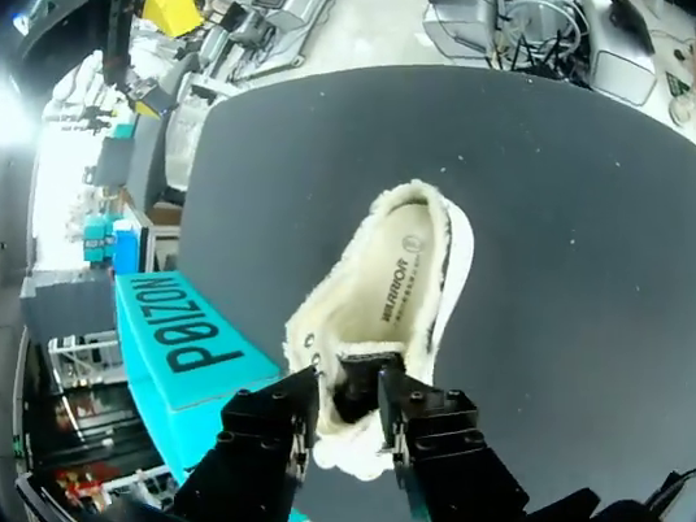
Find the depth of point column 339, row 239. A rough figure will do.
approximately 27 centimeters

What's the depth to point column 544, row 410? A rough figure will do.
approximately 15 centimeters

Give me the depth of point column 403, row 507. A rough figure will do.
approximately 22 centimeters

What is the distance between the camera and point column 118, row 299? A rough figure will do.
approximately 43 centimeters

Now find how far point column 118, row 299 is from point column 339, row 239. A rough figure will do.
approximately 52 centimeters

